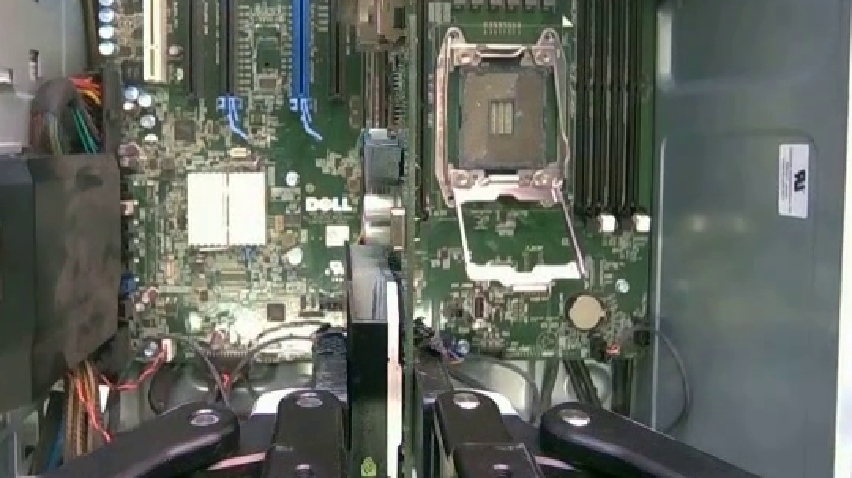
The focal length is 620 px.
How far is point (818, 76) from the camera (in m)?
0.24
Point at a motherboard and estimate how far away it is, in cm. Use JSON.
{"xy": [237, 202], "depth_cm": 35.3}
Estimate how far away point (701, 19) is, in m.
0.32
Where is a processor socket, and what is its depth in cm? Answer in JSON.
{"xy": [504, 115], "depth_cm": 35.8}
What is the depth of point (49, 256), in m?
0.26
